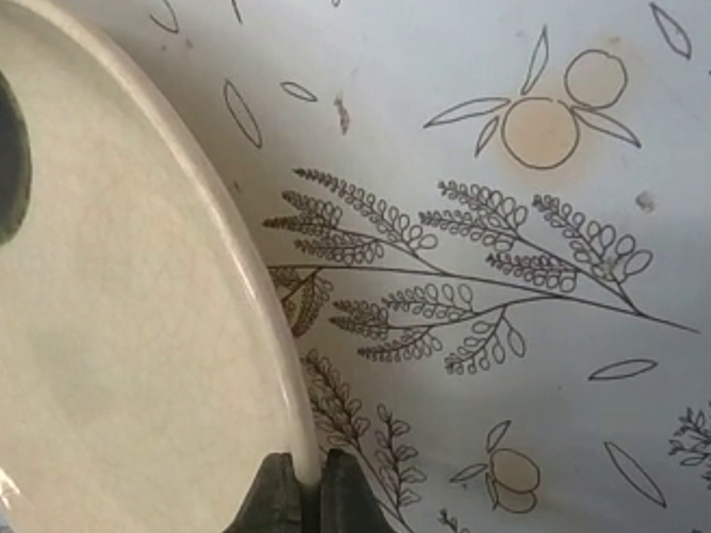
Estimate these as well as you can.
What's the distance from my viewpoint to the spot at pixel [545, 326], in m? 0.14
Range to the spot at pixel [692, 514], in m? 0.13
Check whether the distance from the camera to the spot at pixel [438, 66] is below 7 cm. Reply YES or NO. NO
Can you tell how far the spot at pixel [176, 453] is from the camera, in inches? 7
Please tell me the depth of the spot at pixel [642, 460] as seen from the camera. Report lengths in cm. 14
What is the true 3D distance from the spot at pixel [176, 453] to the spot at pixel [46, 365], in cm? 5
